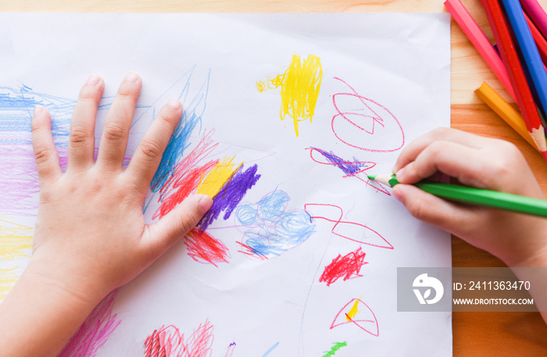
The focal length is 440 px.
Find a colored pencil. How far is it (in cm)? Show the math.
Position in the image: (505, 111)
Edge pixels: (480, 84), (538, 150)
Span in the image = √((538 - 480)² + (150 - 84)²) = 88 px
Real span ≈ 4.2 cm
Distance from the camera = focal length · real span / span in the image = 440 · 4.2 / 88 = 21.0 cm
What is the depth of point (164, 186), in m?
0.22
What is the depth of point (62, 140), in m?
0.22
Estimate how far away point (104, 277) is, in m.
0.21
